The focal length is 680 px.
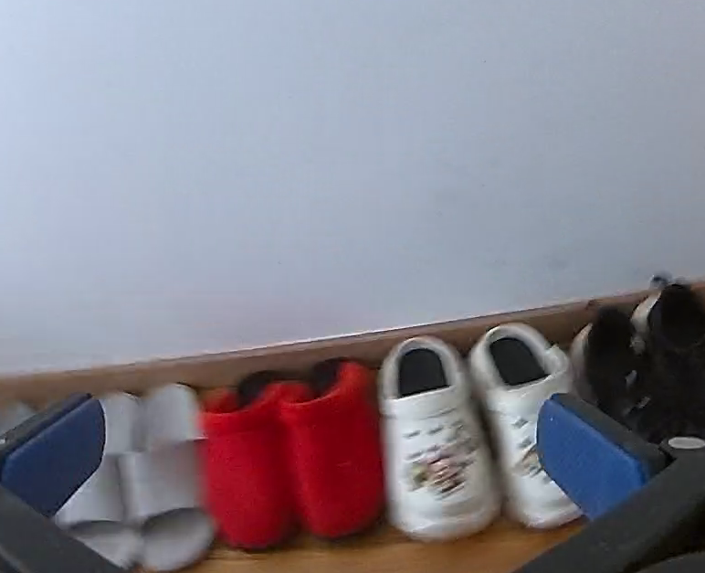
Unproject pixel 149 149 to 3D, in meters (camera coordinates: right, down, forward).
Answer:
(-0.212, -0.144, 0.683)

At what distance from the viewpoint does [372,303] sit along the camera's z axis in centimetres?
77.1

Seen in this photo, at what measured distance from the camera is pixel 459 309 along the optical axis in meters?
0.77

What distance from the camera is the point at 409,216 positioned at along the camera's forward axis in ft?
2.32

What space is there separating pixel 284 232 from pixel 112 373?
13.06 inches

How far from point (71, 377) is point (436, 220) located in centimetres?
54.1

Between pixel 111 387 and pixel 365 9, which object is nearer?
pixel 365 9

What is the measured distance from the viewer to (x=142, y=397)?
0.88m

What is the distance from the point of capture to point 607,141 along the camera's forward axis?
0.64 m

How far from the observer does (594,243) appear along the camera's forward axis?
2.311 feet

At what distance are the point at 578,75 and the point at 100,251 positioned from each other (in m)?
0.56

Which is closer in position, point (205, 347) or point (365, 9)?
point (365, 9)

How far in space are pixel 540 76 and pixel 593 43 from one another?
0.06m

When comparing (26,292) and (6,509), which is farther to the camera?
(26,292)

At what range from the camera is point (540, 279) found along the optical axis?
0.73 m

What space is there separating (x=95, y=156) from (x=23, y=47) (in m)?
0.15

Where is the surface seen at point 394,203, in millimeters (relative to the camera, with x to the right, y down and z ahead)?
(43, -86, 701)

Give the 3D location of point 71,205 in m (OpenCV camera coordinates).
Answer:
(-0.320, -0.094, 0.730)

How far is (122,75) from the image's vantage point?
638 mm

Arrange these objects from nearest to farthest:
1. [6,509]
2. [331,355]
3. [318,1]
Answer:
[6,509]
[318,1]
[331,355]

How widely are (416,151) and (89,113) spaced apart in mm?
342

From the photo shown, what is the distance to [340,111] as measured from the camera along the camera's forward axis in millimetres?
648

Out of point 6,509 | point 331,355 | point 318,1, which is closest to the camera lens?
point 6,509
